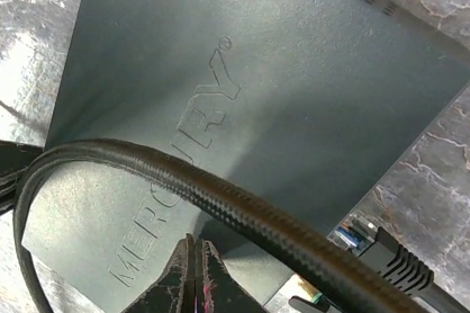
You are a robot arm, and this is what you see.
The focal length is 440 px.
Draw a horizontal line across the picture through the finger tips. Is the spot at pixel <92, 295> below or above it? below
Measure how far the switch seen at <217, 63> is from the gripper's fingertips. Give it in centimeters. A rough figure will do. 6
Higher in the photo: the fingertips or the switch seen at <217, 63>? the switch seen at <217, 63>
